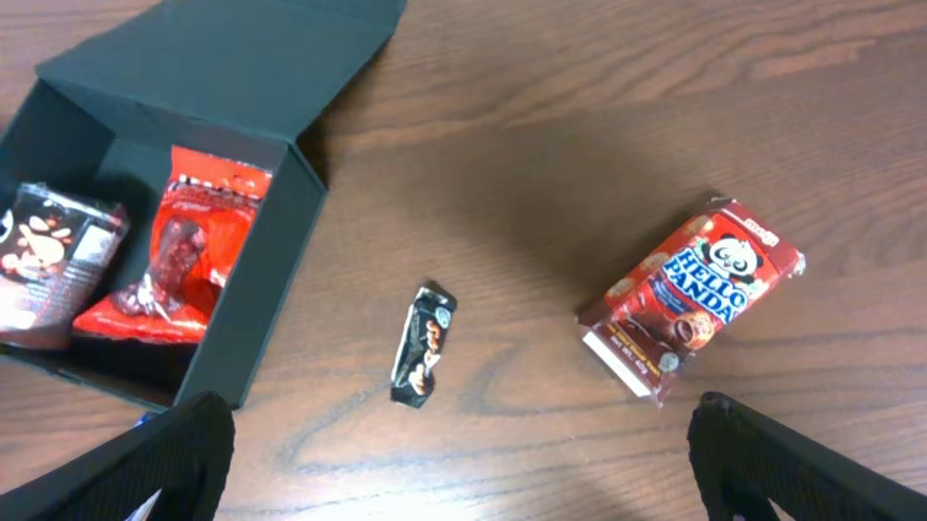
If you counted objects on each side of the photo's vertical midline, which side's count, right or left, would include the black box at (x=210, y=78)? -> Left
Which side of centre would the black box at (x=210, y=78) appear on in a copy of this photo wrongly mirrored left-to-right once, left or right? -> Right
